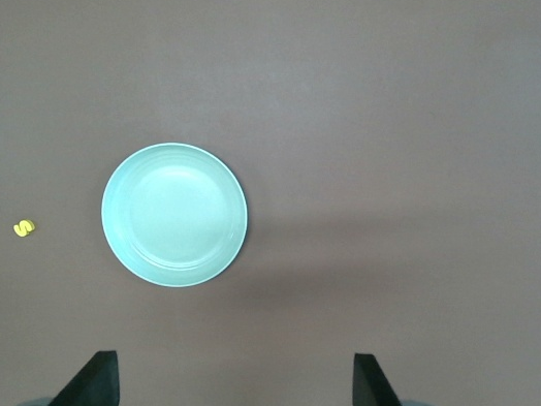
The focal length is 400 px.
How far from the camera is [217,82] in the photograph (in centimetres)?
54.4

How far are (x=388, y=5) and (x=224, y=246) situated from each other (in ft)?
1.271

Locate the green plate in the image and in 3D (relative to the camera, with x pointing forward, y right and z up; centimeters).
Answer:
(173, 215), at (56.1, -13.6, -1.8)

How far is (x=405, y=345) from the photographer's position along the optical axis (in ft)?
1.918

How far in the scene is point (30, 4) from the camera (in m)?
0.534

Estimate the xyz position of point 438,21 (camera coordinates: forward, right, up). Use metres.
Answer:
(0.531, 0.220, 0.238)

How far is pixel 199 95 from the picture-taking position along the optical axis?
54.7 cm

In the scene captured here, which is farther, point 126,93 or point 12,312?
point 12,312

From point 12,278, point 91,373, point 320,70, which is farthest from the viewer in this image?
point 12,278

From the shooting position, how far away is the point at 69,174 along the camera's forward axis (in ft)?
1.845

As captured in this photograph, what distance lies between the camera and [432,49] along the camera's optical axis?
53.5cm

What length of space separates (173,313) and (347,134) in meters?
0.359

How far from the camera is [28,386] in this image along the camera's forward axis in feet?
1.975

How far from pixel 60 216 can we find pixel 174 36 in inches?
11.81

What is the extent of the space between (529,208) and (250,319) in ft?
1.399

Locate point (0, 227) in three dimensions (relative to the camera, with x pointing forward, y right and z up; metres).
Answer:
(0.573, -0.394, -0.036)

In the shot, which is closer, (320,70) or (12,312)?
(320,70)

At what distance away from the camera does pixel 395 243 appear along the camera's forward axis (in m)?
0.568
